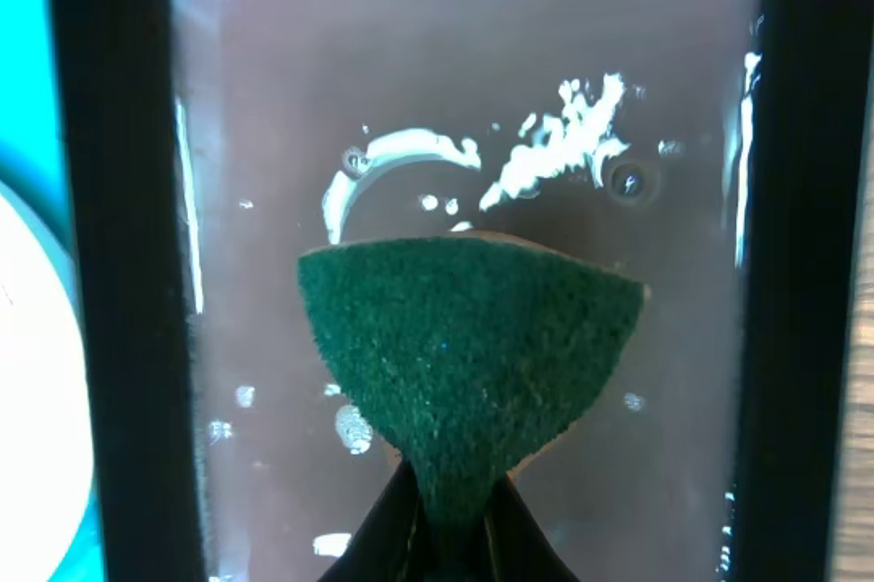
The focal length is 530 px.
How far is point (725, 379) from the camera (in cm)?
15.7
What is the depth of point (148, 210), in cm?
15.6
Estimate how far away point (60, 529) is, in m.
0.18
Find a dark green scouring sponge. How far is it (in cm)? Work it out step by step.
Position in the image: (473, 328)
Endpoints: (359, 410), (585, 264)
Span in pixels = √((585 - 359)² + (410 - 264)²) = 269 px
Actual span ≈ 4.2 cm
Distance from the camera = focal length × actual span / span in pixels = 530 × 4.2 / 269 = 8.3 cm
